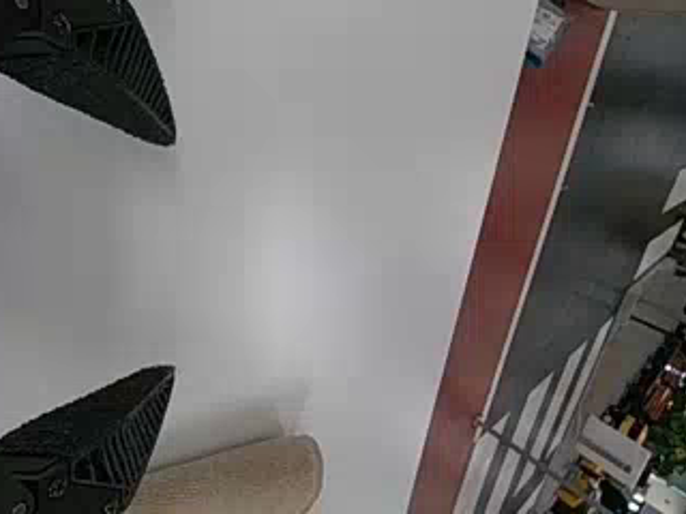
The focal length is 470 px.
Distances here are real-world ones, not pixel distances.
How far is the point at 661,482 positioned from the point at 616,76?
988.2 cm

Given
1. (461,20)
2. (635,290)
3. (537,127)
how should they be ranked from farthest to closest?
(635,290) > (537,127) > (461,20)

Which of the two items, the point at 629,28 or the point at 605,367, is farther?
the point at 605,367

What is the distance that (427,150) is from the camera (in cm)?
38.5

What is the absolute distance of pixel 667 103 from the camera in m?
3.83

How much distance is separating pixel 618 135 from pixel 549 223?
0.96 m

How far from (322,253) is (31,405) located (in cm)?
19.5

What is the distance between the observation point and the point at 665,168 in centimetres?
471.2

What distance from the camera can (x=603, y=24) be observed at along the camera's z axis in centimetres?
240.6

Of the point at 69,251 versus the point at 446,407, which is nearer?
the point at 69,251

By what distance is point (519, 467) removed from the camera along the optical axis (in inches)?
203.99

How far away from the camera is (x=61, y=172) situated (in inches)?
8.11

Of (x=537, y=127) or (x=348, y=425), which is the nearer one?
(x=348, y=425)

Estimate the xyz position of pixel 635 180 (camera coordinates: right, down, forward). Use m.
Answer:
(2.622, -0.682, 4.047)

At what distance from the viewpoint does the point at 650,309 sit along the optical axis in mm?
7090

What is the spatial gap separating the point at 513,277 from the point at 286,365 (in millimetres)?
2757

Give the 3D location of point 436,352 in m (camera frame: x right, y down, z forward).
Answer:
(0.111, 0.113, 0.548)

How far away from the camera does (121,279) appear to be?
245 mm

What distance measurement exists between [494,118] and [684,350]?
38.180 ft

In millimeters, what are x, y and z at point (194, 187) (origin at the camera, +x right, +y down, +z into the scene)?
(-80, -38, 253)

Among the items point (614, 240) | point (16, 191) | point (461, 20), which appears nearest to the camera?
point (16, 191)

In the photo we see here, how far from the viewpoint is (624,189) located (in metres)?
3.89

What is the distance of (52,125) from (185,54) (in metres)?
0.07
